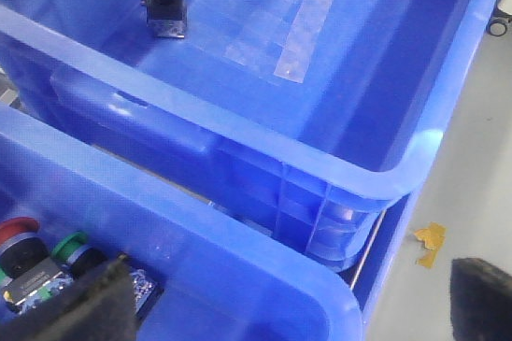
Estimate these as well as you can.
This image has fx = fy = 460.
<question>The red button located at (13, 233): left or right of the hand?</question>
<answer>Left.</answer>
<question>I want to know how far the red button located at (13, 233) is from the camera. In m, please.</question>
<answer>About 0.301 m.</answer>
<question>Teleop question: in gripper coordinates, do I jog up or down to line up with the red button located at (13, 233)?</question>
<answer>Down.</answer>
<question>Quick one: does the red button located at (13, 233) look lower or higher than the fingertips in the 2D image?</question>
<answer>Higher.</answer>
